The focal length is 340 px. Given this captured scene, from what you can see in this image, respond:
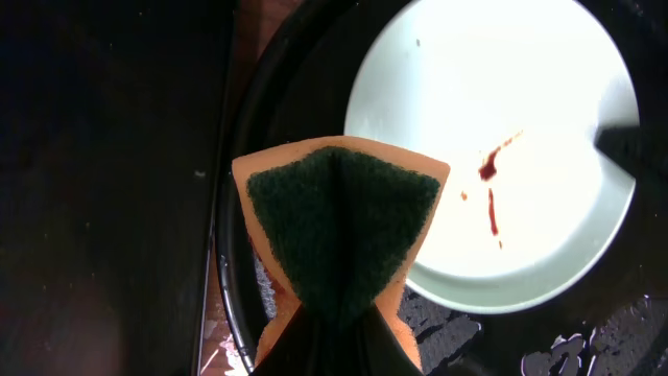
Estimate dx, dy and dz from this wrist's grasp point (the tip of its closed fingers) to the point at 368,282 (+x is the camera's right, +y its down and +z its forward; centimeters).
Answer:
(0.8, -1.3, -1.9)

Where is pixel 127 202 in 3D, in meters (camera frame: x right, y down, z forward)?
(-0.107, 0.007, 0.173)

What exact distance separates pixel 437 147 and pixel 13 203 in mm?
221

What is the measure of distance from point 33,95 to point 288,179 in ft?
0.54

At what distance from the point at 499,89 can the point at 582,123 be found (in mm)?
65

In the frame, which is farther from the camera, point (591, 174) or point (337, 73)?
point (591, 174)

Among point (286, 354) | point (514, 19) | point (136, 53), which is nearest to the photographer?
point (286, 354)

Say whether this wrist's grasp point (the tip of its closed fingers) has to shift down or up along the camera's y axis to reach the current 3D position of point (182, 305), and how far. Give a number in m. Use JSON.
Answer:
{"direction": "down", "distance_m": 0.029}

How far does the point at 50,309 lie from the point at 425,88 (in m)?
0.23

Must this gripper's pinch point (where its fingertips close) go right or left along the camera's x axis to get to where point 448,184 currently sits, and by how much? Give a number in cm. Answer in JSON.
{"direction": "right", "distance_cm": 6.7}

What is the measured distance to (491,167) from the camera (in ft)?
0.67

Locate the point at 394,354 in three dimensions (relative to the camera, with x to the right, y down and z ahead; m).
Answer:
(0.010, 0.030, 0.060)

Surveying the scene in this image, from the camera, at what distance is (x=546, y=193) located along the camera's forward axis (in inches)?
8.38

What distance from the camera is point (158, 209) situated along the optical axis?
0.577 feet

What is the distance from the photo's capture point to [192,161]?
0.18 meters

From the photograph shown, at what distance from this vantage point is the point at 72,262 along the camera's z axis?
0.17 meters

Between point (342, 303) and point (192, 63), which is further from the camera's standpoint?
point (192, 63)

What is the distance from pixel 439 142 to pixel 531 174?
0.07 m

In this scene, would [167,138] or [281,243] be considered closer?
[281,243]

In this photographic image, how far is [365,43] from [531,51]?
0.336 ft

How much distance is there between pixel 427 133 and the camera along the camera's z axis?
0.641ft

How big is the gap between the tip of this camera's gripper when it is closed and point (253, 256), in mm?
99

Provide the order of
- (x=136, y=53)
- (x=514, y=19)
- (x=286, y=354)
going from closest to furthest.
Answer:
(x=286, y=354) → (x=136, y=53) → (x=514, y=19)

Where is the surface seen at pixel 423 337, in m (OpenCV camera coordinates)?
(0.054, 0.093, 0.209)

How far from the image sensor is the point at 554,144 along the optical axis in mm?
212

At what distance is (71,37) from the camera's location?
0.538ft

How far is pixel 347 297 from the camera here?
0.07m
